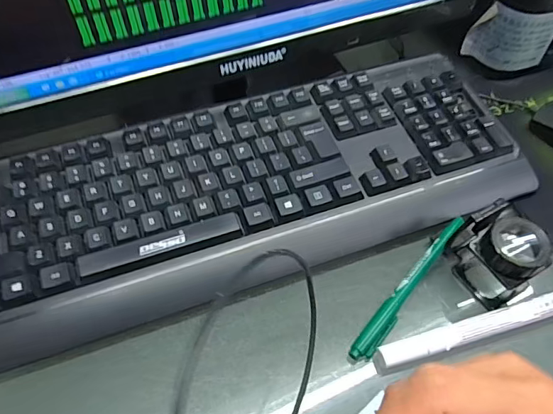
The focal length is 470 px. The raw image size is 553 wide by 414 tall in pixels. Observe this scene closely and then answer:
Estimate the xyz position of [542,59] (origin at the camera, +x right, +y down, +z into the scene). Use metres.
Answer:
(0.270, -0.150, 0.475)

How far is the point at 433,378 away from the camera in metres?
0.17

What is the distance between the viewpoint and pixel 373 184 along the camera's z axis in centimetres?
35.9

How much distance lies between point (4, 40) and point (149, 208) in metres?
0.42

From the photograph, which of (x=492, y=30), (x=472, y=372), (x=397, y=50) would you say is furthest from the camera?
(x=397, y=50)

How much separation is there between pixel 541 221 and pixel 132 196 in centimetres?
32.1

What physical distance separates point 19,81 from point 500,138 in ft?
1.22

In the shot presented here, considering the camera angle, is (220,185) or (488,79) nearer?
(220,185)

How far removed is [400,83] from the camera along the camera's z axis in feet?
1.37

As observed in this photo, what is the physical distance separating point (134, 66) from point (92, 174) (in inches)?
3.40

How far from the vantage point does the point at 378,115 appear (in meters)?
0.39

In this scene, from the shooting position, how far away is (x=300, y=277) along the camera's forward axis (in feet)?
1.11

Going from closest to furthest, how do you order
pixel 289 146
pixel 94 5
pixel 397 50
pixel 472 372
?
pixel 472 372
pixel 94 5
pixel 289 146
pixel 397 50

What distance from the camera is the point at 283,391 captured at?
29.0cm

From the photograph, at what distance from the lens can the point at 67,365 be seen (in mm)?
301

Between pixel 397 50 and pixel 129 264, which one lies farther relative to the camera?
pixel 397 50

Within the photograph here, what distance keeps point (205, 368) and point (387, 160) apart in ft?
0.68

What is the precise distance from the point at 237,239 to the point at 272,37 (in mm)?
165

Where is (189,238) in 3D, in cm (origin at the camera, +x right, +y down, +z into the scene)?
(-6.1, 2.2, 32.6)

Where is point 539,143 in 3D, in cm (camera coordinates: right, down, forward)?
(23.9, -5.8, 42.6)

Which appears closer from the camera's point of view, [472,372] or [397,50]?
[472,372]

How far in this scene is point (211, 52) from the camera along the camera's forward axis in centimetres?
36.1

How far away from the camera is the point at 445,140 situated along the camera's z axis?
38.5 cm
